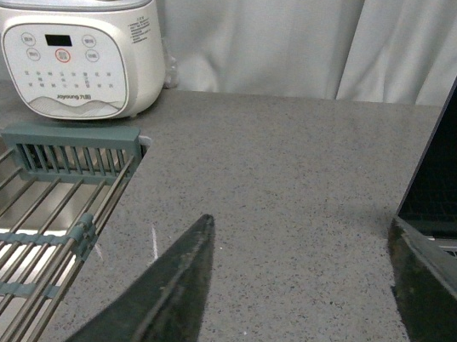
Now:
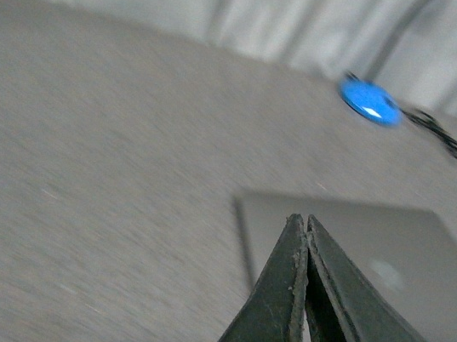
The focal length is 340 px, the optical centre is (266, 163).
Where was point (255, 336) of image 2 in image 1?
on the gripper
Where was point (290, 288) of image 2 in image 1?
on the gripper
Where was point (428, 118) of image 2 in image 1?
out of view
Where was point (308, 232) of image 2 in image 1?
on the gripper
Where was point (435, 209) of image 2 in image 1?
out of view
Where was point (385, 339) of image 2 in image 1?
on the gripper
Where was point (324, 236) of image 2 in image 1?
on the gripper
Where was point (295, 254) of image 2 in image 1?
on the gripper
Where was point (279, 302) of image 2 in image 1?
on the gripper
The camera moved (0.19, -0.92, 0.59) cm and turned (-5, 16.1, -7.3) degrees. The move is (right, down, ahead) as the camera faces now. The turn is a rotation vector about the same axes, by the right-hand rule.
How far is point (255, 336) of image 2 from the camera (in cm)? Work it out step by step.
In image 1: it moves with the camera, so can't triangulate
Depth: about 5.8 cm
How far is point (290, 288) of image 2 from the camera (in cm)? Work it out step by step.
In image 1: it moves with the camera, so can't triangulate
Depth: about 6.9 cm
